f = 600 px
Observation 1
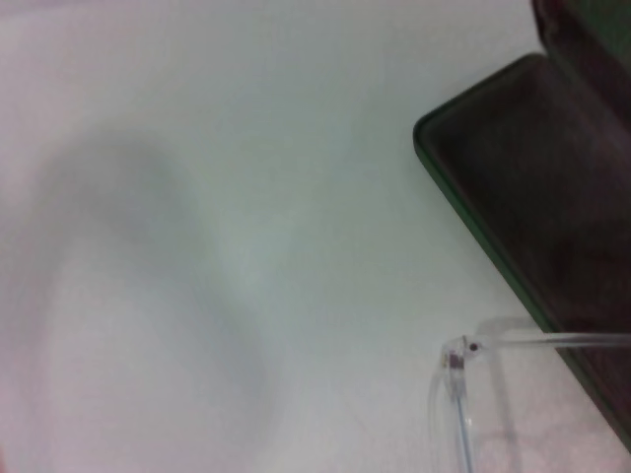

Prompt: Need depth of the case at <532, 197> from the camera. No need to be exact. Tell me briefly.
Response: Around 24cm.

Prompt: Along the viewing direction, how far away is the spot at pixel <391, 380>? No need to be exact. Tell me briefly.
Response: Depth: 24cm.

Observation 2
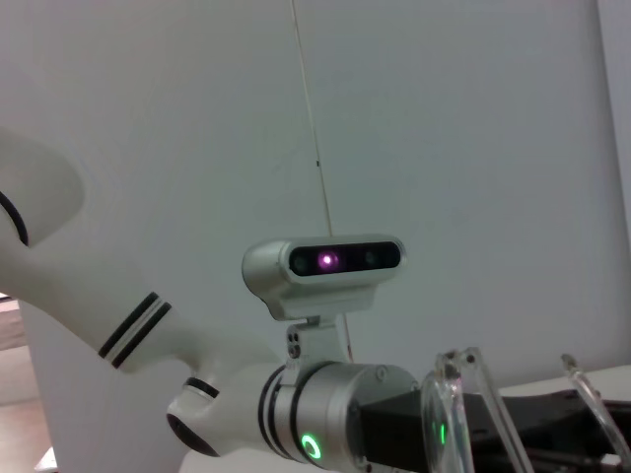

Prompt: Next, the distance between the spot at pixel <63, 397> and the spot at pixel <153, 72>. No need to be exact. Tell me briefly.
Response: Looks like 39cm.

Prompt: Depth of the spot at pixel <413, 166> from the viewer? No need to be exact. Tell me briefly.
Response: Roughly 71cm from the viewpoint.

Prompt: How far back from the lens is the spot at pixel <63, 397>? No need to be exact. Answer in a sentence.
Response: The camera is 71cm from the spot at pixel <63, 397>.

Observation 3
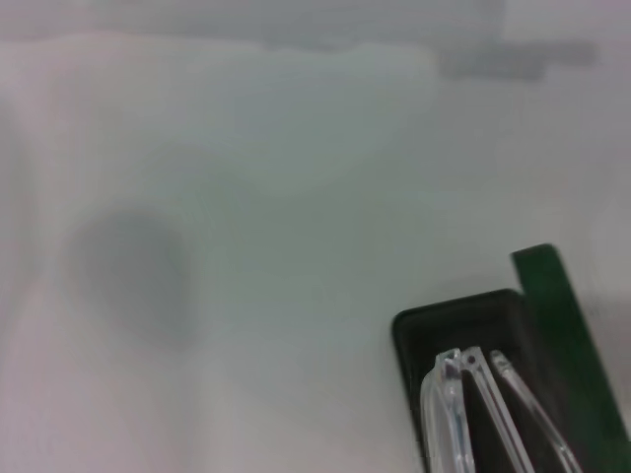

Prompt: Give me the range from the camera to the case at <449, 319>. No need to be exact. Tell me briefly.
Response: Somewhere near 28cm.

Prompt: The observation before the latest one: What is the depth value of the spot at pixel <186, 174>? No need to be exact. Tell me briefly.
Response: Somewhere near 69cm.

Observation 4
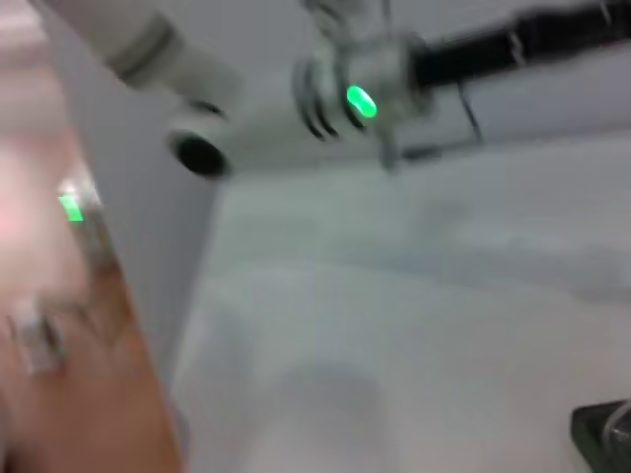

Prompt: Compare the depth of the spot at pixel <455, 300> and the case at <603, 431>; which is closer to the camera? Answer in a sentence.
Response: The case at <603, 431> is closer.

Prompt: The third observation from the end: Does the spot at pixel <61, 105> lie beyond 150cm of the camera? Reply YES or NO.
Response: NO

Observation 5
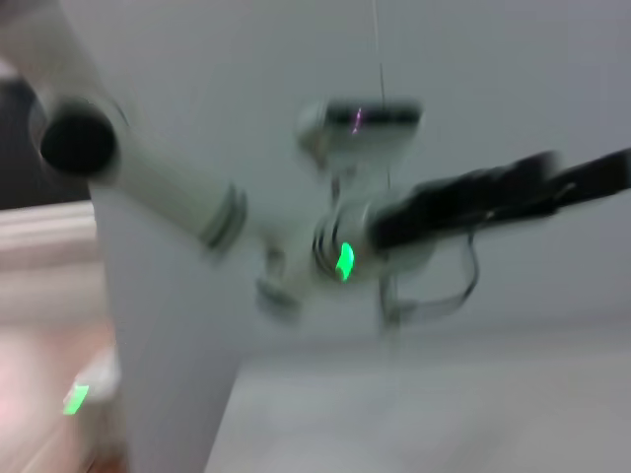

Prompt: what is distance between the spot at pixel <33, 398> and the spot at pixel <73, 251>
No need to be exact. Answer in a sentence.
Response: My estimate is 297cm.

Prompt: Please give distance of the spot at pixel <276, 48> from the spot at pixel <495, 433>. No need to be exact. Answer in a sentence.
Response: They're about 50cm apart.

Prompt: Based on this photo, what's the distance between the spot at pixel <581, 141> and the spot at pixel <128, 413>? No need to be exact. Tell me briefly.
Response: Straight line: 69cm.

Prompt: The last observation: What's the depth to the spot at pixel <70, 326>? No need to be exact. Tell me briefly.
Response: Somewhere near 374cm.

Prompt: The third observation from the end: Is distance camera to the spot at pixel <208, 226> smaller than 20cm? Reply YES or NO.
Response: NO

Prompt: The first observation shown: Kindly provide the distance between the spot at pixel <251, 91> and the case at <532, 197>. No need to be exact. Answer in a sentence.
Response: It comes to 14cm.

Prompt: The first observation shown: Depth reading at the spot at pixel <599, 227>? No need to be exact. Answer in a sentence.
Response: The spot at pixel <599, 227> sits about 23cm away.

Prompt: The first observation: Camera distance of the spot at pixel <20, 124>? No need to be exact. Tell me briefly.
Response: 32cm from the camera.

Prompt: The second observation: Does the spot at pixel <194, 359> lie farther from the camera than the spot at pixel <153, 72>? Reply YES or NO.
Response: NO

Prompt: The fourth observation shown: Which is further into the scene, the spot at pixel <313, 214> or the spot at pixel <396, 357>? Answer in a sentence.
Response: The spot at pixel <313, 214> is farther.

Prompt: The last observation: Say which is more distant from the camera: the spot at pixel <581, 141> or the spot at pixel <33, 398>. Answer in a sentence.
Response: The spot at pixel <33, 398> sits farther back.

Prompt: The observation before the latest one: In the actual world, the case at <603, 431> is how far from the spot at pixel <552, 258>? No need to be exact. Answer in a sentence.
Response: I get 19cm.

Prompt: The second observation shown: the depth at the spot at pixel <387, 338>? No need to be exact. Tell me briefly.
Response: Close to 73cm.

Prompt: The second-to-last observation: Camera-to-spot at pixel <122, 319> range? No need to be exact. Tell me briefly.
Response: 176cm, roughly.

